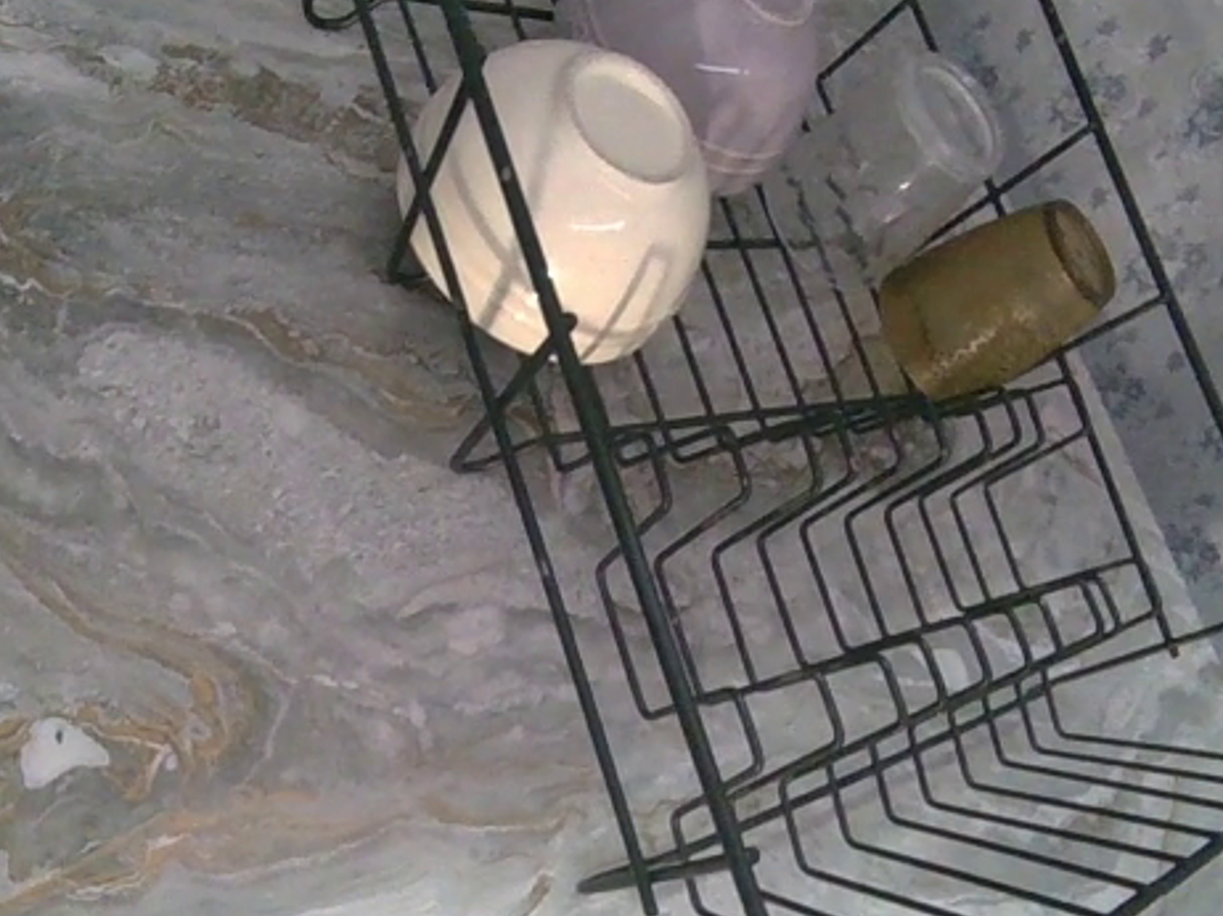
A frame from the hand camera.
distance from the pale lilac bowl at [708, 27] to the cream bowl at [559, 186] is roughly 11.7 centimetres
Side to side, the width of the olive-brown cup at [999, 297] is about 6.5 centimetres.
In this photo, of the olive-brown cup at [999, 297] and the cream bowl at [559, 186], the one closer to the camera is the cream bowl.
